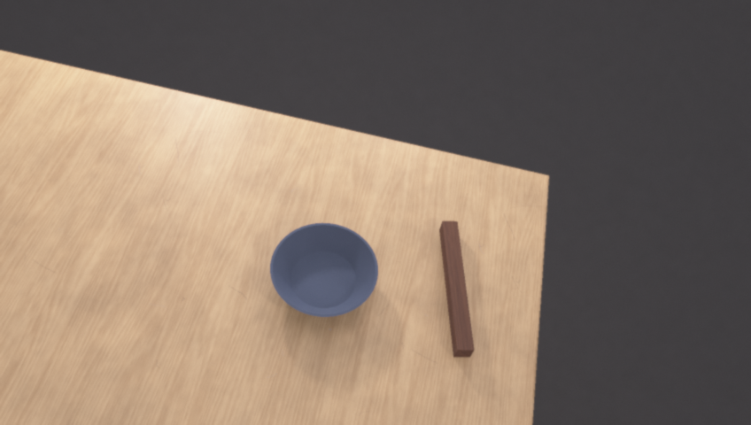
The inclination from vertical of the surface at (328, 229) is 38 deg.
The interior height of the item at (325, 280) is 23 millimeters.
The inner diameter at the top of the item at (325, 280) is 105 millimeters.
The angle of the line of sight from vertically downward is 35 deg.
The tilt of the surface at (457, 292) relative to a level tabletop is 0 deg.
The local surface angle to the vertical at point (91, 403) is 90 deg.
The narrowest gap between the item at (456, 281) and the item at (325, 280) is 77 millimeters.
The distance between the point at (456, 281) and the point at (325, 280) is 138 millimeters.
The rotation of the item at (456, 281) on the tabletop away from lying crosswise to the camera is 88 deg.
